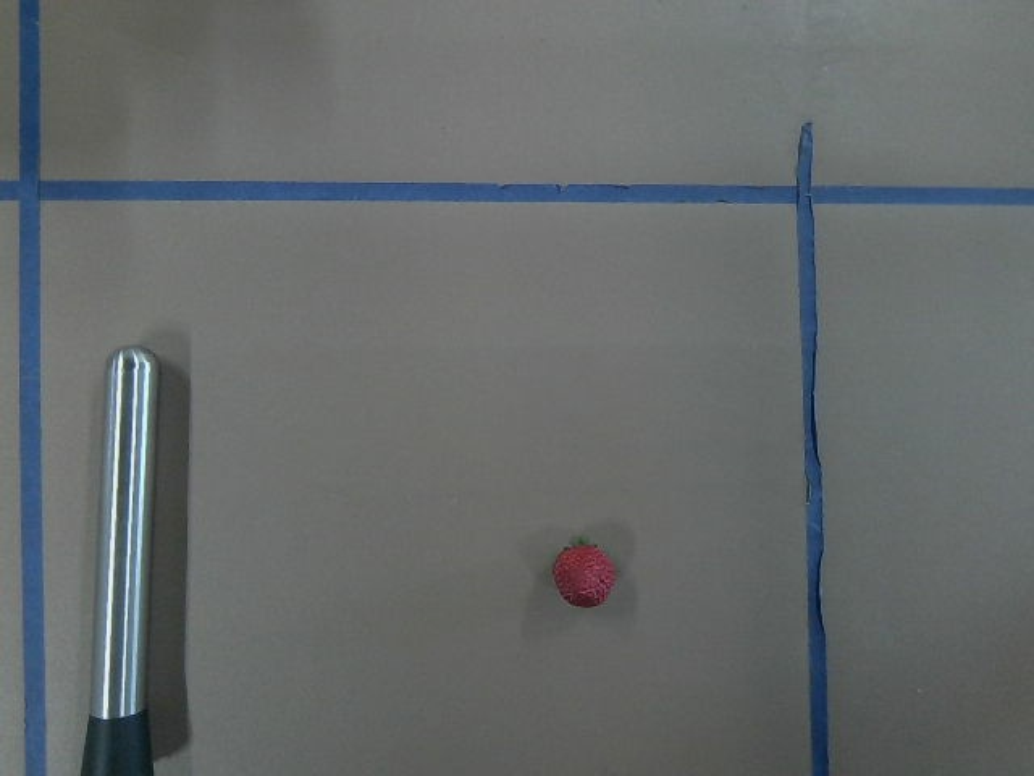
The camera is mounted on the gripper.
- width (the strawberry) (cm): 3.0
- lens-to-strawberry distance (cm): 36.4
